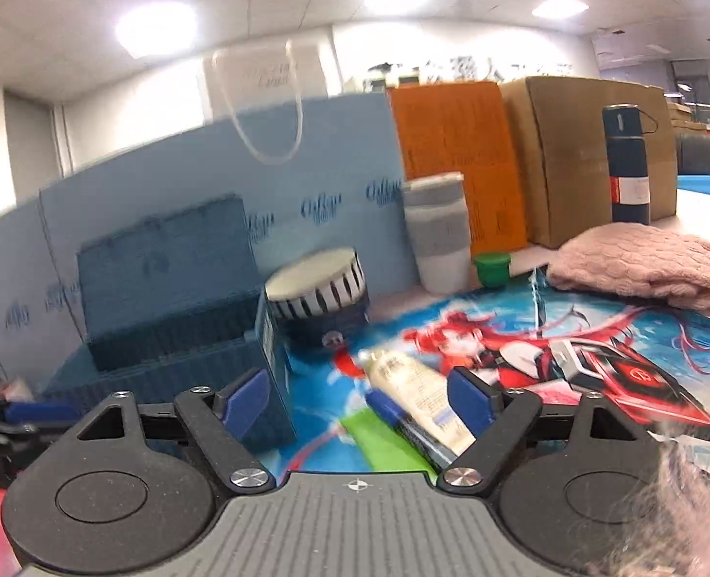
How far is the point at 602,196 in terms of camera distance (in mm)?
487

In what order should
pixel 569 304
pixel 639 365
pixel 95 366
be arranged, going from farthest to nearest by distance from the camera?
pixel 569 304 > pixel 95 366 > pixel 639 365

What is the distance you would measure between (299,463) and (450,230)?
30.5cm

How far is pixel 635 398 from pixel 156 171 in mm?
503

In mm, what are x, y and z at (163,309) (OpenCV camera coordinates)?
(-185, 20, 317)

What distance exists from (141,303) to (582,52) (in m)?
6.564

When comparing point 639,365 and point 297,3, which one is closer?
point 639,365

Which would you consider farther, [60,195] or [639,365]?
[60,195]

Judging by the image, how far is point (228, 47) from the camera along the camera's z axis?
3.221 metres

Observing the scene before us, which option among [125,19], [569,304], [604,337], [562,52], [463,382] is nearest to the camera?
[463,382]

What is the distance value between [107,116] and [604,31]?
22.850 feet

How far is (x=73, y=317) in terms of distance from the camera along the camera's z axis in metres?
0.370

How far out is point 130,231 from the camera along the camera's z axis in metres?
0.323

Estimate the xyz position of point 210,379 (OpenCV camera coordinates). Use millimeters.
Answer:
(-98, 62, 230)

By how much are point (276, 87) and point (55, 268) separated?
0.367 m

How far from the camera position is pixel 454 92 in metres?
0.475

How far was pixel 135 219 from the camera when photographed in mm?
356

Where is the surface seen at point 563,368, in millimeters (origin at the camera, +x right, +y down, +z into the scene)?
(170, 65, 257)

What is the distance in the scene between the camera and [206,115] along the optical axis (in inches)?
15.49

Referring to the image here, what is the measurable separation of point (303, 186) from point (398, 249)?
0.496 ft

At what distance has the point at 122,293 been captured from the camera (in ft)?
1.032

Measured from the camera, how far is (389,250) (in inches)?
18.81

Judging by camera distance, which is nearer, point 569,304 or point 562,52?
point 569,304
